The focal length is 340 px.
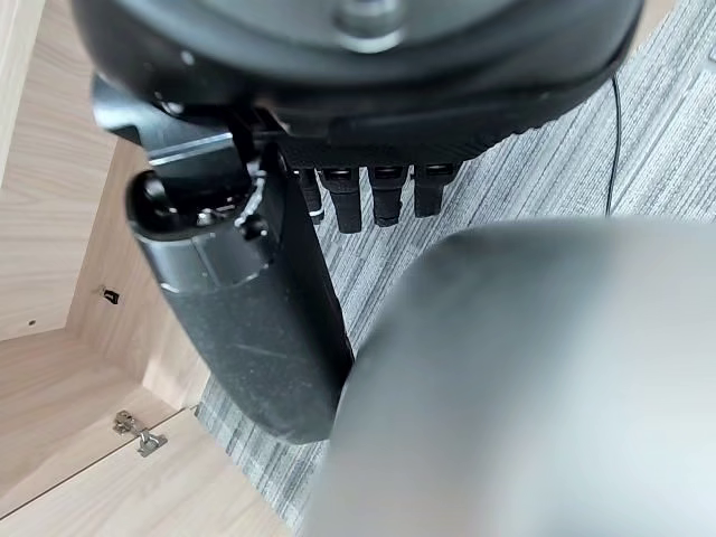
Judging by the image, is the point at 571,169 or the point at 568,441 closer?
the point at 568,441

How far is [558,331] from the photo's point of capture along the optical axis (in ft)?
0.238

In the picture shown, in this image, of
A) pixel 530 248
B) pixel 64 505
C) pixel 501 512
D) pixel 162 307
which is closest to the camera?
pixel 501 512

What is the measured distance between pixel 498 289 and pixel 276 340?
56mm

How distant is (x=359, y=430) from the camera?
79 mm

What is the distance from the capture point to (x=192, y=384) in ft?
2.033

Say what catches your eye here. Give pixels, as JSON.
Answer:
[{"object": "open cabinet door", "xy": [123, 480]}]

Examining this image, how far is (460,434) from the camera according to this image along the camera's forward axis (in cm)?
6.9

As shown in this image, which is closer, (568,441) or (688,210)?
(568,441)

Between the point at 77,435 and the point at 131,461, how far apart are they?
3.62 inches

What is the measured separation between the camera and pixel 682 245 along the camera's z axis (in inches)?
2.90

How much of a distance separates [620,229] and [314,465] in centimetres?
66.4

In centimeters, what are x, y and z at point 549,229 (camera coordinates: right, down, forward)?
(5.4, -1.4, 9.5)

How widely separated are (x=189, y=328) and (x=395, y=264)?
0.527 meters

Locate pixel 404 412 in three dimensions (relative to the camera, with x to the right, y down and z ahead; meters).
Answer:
(0.011, 0.030, 0.077)

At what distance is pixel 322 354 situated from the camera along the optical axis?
7.5cm

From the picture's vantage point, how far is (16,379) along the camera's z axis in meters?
0.559

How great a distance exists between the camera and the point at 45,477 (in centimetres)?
47.3
